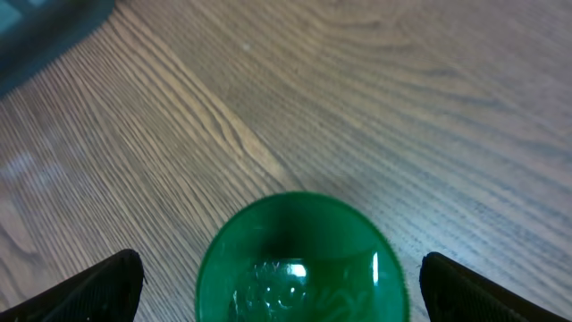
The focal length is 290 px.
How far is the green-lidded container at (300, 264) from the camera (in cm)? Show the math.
Physical span ~ 5.9 cm
Opposite edges: (205, 257), (395, 257)
Span in the image = 395 - 205 = 190 px
Depth = focal length * physical span / span in the image = 290 * 5.9 / 190 = 9.0 cm
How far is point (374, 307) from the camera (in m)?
0.082
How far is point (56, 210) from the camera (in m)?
0.197
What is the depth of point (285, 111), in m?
0.196
